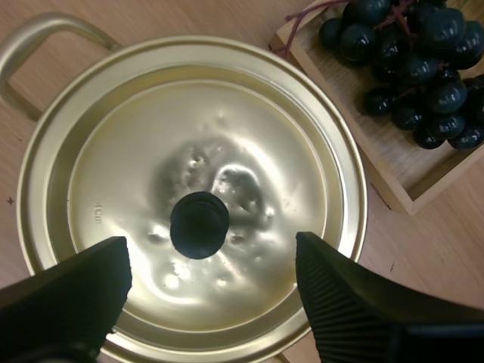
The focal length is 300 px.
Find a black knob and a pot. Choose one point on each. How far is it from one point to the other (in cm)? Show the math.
Black knob: pixel (199, 218), depth: about 12.4 cm
Pot: pixel (170, 119), depth: about 14.2 cm
Offset across the image: about 4.9 cm
Depth offset = 14.2 - 12.4 = 1.8 cm
Straight-line distance = sqrt(offset across the image^2 + depth offset^2) = sqrt(4.9^2 + 1.8^2) = 5.2 cm
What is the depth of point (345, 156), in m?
0.15
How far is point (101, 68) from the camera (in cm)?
12.8
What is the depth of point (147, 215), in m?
0.14
